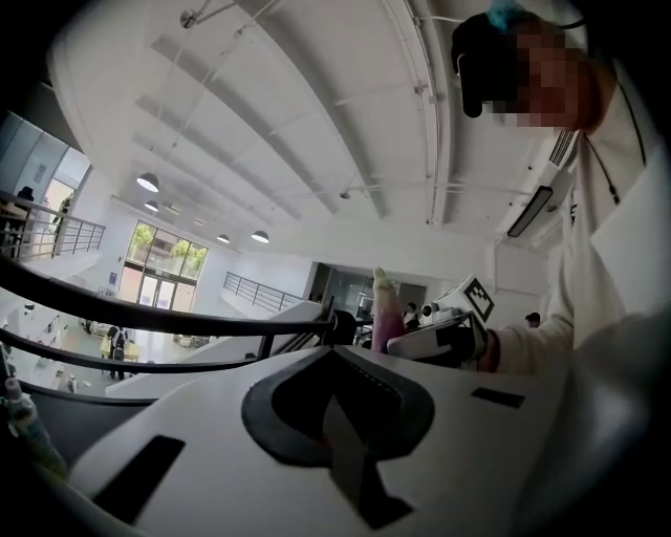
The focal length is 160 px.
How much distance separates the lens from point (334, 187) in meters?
3.914

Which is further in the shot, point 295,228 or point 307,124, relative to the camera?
point 295,228

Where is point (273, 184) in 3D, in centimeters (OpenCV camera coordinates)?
(-180.8, -240.9, 429.4)

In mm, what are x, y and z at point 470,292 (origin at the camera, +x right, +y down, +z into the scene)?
(184, 38, 170)

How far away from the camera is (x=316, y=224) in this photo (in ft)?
17.594

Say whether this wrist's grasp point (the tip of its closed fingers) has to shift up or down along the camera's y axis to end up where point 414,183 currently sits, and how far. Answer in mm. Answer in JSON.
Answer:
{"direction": "up", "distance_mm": 1709}

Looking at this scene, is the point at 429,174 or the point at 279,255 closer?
the point at 429,174

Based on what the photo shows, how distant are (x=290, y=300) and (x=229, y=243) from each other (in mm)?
4479

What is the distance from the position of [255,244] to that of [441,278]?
6.850 meters

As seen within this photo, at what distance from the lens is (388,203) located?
148.15 inches

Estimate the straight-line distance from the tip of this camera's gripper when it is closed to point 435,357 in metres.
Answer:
0.113

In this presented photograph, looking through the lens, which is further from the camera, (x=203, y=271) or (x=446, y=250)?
(x=203, y=271)

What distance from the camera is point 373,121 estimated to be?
196.8 cm

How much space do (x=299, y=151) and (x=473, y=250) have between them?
4.626 metres

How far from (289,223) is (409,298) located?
5.171 metres

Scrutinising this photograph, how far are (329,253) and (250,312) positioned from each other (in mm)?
3911

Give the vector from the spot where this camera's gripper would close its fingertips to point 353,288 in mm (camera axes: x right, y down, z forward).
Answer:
(755, 875, 5589)

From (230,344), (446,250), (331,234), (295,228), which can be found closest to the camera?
(230,344)

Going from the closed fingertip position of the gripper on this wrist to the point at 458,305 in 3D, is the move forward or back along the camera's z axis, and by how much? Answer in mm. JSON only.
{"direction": "forward", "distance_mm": 65}

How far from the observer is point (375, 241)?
4.218 m

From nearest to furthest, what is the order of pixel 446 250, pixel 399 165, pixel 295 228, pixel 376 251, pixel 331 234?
pixel 399 165 → pixel 446 250 → pixel 376 251 → pixel 331 234 → pixel 295 228

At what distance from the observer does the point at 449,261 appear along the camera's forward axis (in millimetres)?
3175

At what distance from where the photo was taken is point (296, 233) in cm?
565.5

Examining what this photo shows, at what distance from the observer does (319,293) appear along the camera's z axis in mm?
5518

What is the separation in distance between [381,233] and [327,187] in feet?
6.339

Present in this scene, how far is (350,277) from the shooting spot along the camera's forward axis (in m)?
5.888

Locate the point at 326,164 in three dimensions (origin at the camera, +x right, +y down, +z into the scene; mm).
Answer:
(-148, -2292, 3264)
